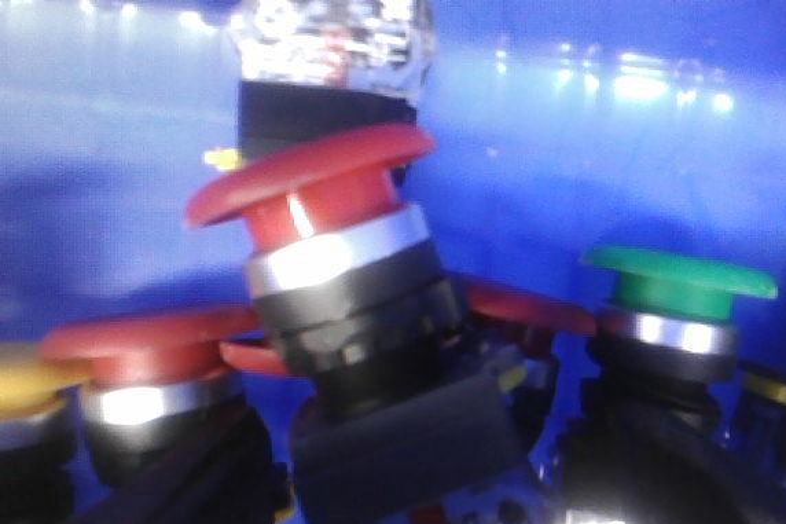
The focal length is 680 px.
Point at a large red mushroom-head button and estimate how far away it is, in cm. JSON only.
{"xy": [327, 184], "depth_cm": 9.2}
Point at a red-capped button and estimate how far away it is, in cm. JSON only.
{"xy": [532, 317], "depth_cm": 11.9}
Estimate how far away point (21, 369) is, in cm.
11.5
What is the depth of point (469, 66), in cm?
15.0
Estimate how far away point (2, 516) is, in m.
0.12
